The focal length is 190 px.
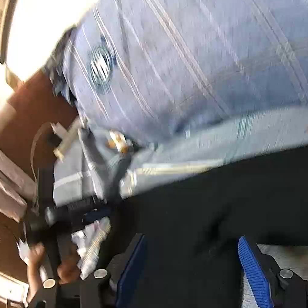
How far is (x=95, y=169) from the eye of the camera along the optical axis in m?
0.47

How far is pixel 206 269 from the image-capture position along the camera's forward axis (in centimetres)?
14.3

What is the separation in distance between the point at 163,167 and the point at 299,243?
0.28 m

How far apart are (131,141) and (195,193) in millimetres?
364

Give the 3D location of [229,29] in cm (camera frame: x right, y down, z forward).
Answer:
(10.6, -21.0, 23.5)

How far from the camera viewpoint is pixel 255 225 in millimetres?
133

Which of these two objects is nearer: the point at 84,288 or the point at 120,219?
the point at 84,288

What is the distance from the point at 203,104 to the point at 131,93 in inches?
7.21

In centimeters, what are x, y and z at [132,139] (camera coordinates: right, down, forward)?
(-6.4, -4.4, 54.2)

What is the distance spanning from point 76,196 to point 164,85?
0.34 meters

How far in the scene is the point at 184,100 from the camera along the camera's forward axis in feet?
1.20

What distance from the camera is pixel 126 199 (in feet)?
1.12

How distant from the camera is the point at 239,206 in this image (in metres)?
0.15

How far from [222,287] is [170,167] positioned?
9.52 inches

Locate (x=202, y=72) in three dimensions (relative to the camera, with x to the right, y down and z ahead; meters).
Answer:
(0.080, -0.151, 0.309)

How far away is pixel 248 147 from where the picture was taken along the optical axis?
240mm

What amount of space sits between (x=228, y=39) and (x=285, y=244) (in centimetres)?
29.9

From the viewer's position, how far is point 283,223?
0.12 meters

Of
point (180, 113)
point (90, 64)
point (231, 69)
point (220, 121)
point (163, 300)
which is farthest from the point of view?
point (90, 64)

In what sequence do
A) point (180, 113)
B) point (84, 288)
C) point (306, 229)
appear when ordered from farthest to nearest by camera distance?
point (180, 113) > point (306, 229) > point (84, 288)

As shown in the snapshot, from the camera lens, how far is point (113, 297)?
0.06 metres

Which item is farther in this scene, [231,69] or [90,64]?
[90,64]

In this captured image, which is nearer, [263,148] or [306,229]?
[306,229]
